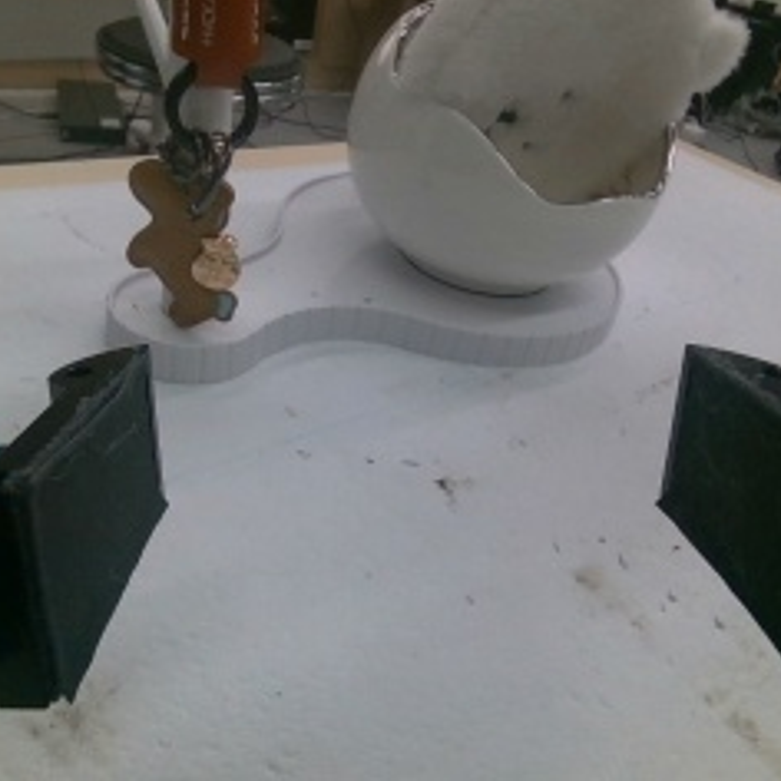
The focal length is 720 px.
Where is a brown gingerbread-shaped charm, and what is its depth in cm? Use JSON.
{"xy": [183, 246], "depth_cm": 24.2}
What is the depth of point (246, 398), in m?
0.254
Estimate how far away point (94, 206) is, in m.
0.348
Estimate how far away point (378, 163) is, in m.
0.284
